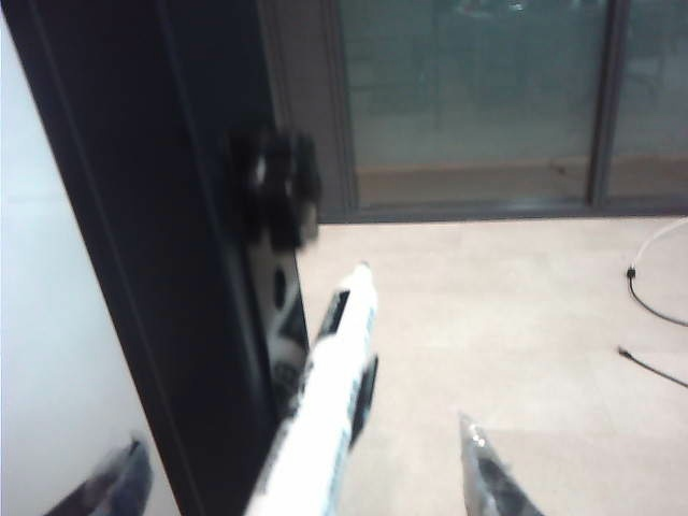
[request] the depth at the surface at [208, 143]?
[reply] ~7.4 cm
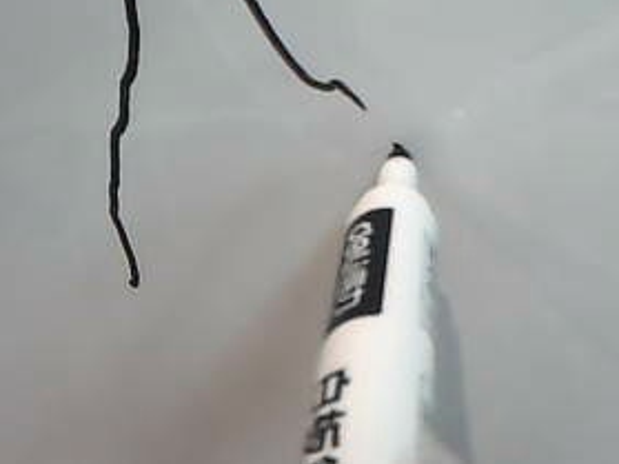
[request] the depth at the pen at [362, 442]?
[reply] ~10.4 cm
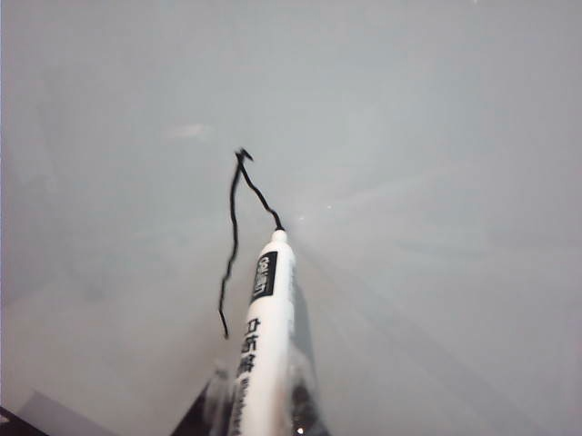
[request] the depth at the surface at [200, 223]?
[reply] ~21.3 cm
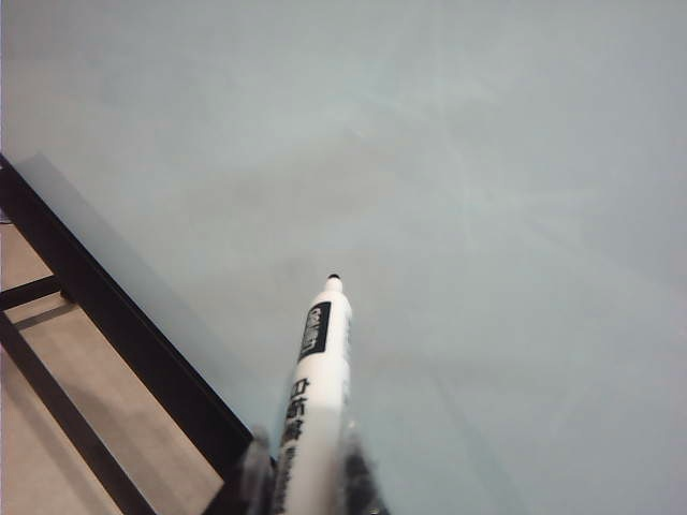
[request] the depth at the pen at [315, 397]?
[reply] ~10.6 cm
